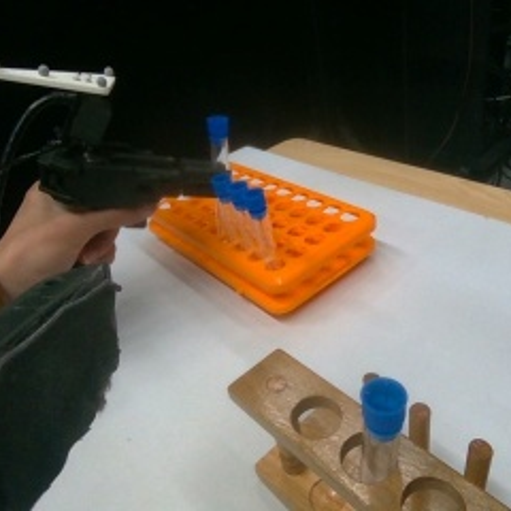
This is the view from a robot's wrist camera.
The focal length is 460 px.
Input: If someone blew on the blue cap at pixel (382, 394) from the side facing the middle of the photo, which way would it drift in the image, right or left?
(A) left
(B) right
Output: B
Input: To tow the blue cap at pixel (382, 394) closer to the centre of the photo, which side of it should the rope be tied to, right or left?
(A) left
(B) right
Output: A
